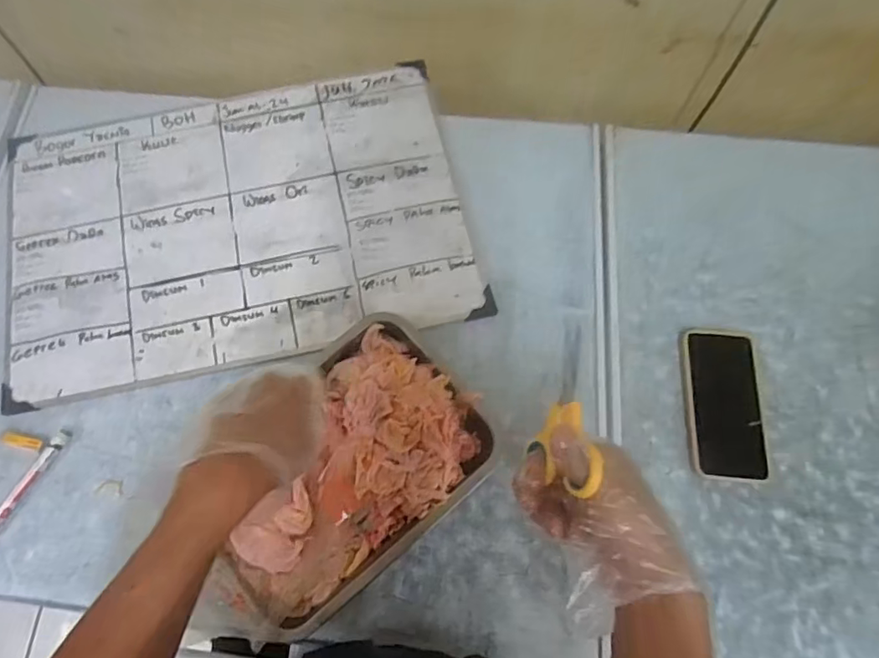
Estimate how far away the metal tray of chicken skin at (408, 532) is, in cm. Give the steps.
Edge pixels: (218, 582), (452, 373)
Actual size across the view ≈ 32.2 cm
Apparent size = √((452 − 218)² + (582 − 373)²) = 314 px
Focal length ≈ 530 px
Distance from the camera = focal length × actual size ÷ apparent size = 530 × 32.2 ÷ 314 = 54.4 cm
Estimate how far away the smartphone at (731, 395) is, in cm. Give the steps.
Edge pixels: (718, 331), (731, 479)
Actual size across the view ≈ 16.5 cm
Apparent size = √((731 − 718)² + (479 − 331)²) = 149 px
Distance from the camera = focal length × actual size ÷ apparent size = 530 × 16.5 ÷ 149 = 58.7 cm
